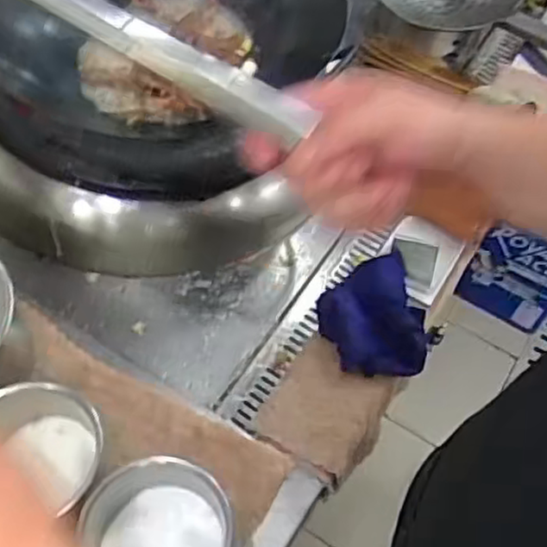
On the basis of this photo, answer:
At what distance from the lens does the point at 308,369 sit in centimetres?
70.4

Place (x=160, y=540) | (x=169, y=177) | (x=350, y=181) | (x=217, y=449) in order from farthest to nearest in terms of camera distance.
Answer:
(x=169, y=177), (x=217, y=449), (x=160, y=540), (x=350, y=181)

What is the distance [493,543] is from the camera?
492mm

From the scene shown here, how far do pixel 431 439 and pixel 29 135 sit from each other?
102.6cm

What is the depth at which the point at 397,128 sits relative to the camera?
39.7 centimetres

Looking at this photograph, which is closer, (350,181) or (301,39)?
(350,181)

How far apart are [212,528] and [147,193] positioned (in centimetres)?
38.1

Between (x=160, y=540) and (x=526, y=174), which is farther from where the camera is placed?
(x=160, y=540)

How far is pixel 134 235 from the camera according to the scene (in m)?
0.819

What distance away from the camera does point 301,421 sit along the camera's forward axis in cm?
68.4

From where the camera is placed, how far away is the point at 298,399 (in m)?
0.692

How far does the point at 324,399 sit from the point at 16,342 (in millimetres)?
316

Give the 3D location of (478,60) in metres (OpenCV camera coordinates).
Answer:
(0.318, -0.330, 1.081)

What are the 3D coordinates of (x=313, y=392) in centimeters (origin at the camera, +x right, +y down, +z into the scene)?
(4.0, 12.0, 69.7)

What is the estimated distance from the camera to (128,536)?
59.5 centimetres

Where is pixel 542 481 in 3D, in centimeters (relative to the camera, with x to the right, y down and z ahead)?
(19.4, 15.0, 49.8)

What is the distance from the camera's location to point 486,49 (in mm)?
1068

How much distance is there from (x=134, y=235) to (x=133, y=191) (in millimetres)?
55

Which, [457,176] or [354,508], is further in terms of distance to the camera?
[354,508]

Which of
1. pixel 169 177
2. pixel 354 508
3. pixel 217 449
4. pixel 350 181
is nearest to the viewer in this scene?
pixel 350 181

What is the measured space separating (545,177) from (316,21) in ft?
1.631

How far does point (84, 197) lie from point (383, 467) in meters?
0.890

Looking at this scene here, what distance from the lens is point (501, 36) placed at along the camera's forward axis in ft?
3.449
